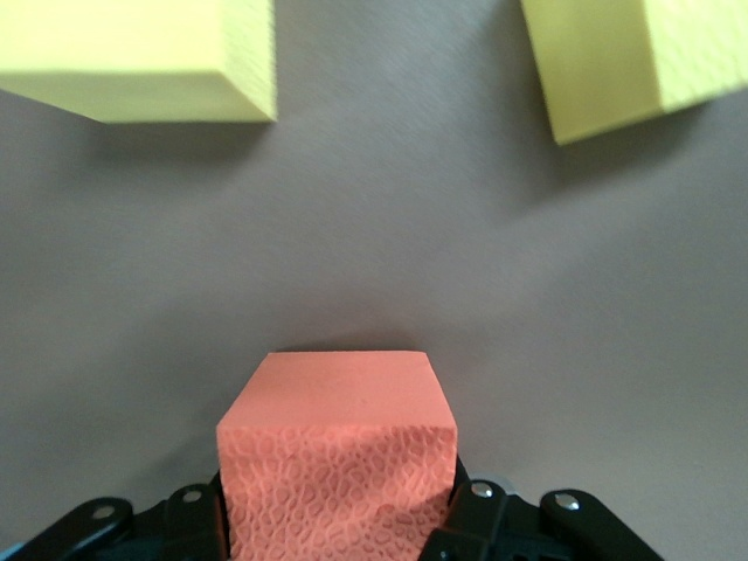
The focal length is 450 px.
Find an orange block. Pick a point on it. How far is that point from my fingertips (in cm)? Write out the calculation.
Where the fingertips would meet: pixel (347, 447), depth ≈ 16.4 cm
Orange block: pixel (339, 441), depth ≈ 11.5 cm
Ahead = object depth - fingertip depth = 11.5 - 16.4 = -4.9 cm
Right of the fingertips ≈ 0.1 cm
Down from the fingertips ≈ -1.9 cm
Distance = √(ahead² + right² + down²) = √((-4.9)² + 0.1² + (-1.9)²) = 5.3 cm
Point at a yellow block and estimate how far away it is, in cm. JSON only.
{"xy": [110, 61], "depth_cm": 10.3}
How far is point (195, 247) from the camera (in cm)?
16.6
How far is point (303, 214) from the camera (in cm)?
16.4
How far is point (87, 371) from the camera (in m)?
0.17
